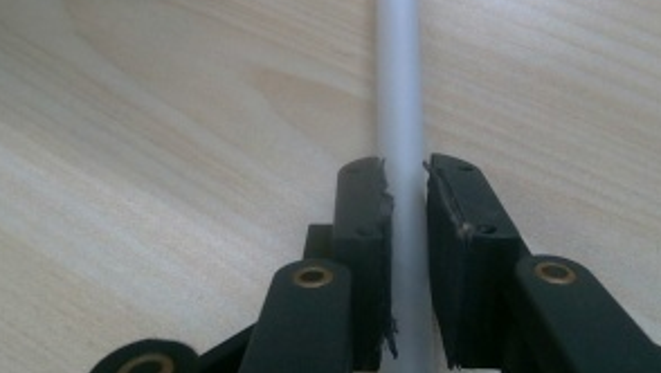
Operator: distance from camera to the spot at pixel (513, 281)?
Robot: That's 6.9 centimetres.
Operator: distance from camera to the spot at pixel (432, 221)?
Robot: That's 8.8 centimetres.
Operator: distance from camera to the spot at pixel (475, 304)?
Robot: That's 7.5 centimetres.
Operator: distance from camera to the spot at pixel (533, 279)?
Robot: That's 6.7 centimetres.
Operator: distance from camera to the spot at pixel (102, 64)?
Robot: That's 13.7 centimetres.
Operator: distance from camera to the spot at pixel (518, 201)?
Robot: That's 11.7 centimetres.
